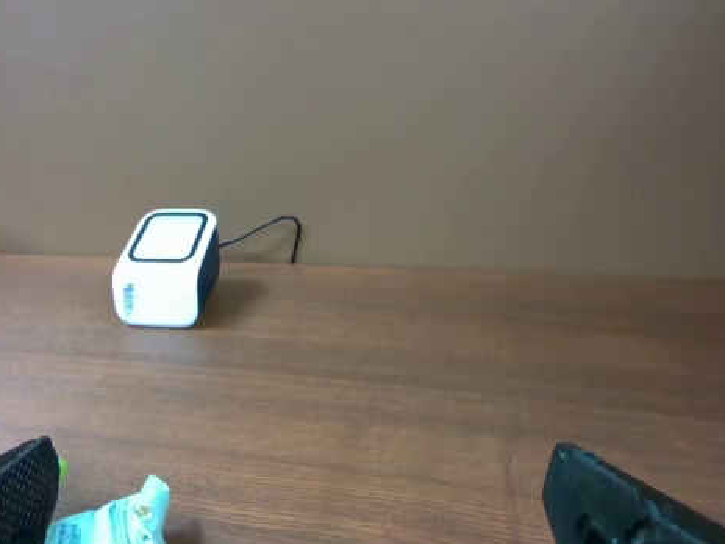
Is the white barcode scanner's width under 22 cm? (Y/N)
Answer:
Y
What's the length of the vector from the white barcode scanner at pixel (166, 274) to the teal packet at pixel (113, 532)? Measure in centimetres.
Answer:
27.1 cm
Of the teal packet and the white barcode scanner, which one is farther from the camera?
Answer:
the white barcode scanner
